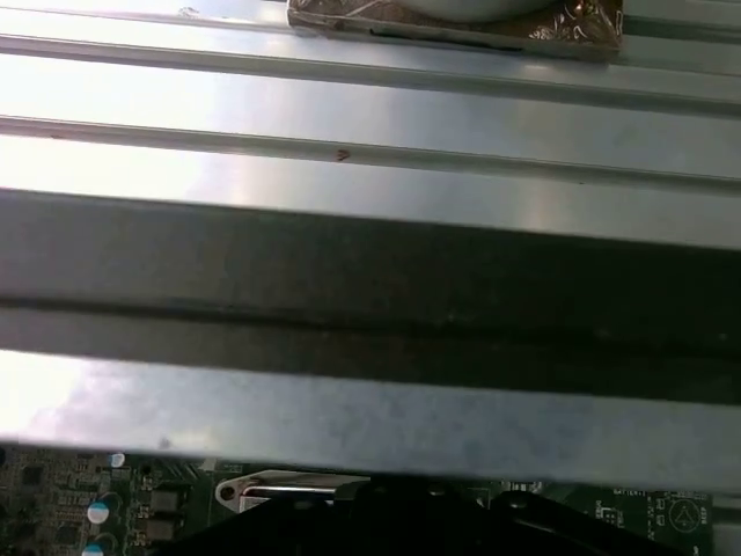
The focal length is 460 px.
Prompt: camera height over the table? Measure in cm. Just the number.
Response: 21.0

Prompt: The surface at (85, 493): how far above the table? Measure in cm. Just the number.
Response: 2.8

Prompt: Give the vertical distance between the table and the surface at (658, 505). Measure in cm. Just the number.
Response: 2.7

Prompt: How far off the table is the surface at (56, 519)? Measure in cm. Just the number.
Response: 2.8

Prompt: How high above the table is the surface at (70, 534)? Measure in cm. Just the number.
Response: 2.9

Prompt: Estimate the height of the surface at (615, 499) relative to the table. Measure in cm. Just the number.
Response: 2.7

